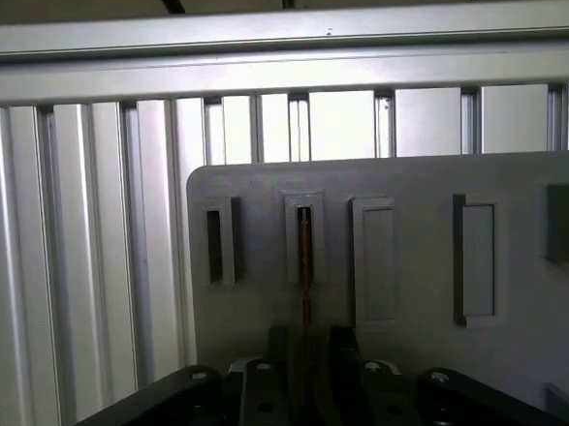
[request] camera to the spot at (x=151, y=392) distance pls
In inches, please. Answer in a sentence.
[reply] The spot at (x=151, y=392) has a depth from the camera of 3.7 in.
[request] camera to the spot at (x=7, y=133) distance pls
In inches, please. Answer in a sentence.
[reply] The spot at (x=7, y=133) has a depth from the camera of 7.1 in.
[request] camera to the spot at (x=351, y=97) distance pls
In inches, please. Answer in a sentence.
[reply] The spot at (x=351, y=97) has a depth from the camera of 7.0 in.
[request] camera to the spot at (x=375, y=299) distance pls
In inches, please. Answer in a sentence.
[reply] The spot at (x=375, y=299) has a depth from the camera of 6.6 in.
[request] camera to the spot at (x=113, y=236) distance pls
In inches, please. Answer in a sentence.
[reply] The spot at (x=113, y=236) has a depth from the camera of 7.1 in.
